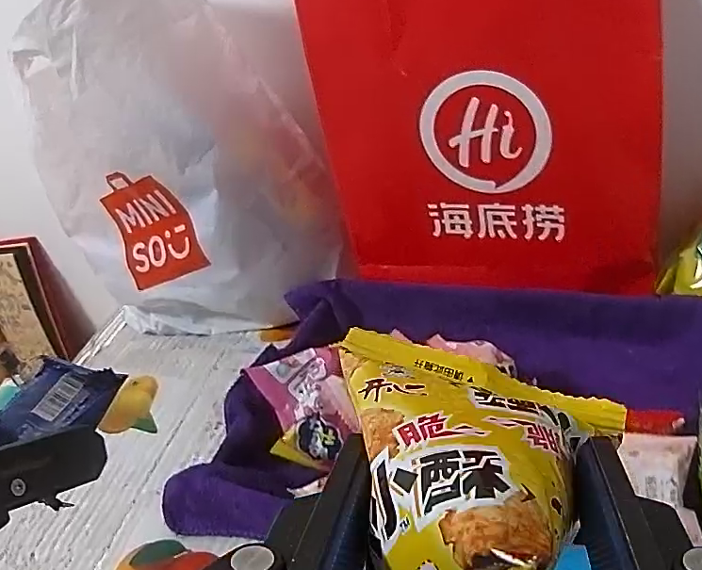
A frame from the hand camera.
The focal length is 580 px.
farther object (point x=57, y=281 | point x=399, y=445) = point x=57, y=281
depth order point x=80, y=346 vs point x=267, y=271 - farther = point x=80, y=346
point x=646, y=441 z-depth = 26.0 centimeters
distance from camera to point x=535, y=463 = 9.0 centimeters
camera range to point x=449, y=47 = 32.4 centimeters
